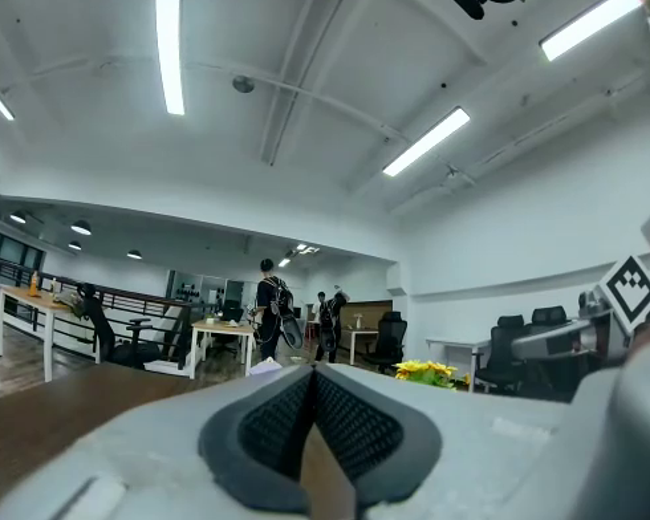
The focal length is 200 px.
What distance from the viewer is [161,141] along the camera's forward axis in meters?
2.338

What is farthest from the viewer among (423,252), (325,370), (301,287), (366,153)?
(301,287)

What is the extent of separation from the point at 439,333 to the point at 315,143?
3578 mm

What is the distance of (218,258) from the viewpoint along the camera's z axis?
4443 mm

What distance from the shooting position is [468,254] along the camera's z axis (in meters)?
2.700

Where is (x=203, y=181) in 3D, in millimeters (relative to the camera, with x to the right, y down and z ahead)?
(-1849, -1235, 2627)

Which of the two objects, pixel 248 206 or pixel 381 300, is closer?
pixel 248 206

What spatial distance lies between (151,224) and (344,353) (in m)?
5.566

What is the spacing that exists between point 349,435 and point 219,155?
366.1 cm

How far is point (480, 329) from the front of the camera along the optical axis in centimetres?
238.1

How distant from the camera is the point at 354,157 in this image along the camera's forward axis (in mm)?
2977

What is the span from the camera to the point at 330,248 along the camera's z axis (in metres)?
3.418

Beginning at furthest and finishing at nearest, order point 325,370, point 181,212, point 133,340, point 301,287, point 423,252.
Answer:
point 301,287
point 423,252
point 181,212
point 133,340
point 325,370

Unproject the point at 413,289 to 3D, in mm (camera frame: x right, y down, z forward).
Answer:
(1623, 543, 3522)

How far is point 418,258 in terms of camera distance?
139.45 inches

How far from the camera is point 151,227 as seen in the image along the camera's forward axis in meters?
3.750

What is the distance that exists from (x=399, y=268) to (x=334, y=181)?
2.057 m

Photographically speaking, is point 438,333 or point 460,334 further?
point 438,333

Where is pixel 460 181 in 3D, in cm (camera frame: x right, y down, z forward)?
(215.3, -123.3, 274.0)

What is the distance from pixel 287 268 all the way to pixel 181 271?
269.3 cm

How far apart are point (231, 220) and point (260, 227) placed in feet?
1.480

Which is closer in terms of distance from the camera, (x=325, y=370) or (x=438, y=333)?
(x=325, y=370)

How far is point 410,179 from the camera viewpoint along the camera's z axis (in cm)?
321.7
